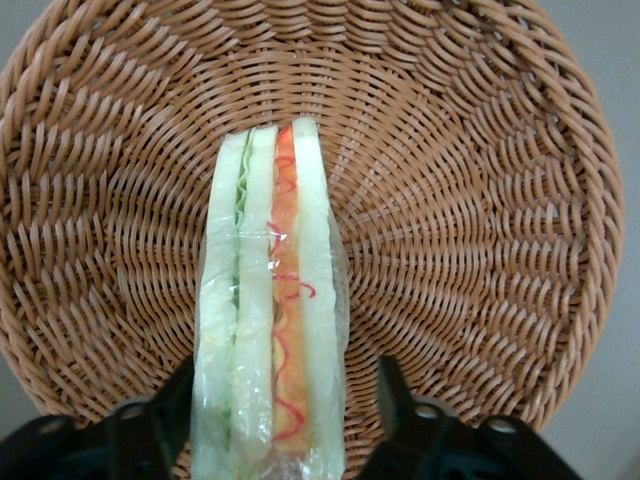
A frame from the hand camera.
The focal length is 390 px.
Compute the depth of the spot at column 335, row 253 in camera coordinates.
=> 15.2 centimeters
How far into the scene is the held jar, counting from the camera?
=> This photo doesn't show any held jar.
Report the depth value at the spot at column 89, row 253.
=> 21.1 centimeters
The basket seen at column 480, row 199 — depth?
=> 21.4 centimeters
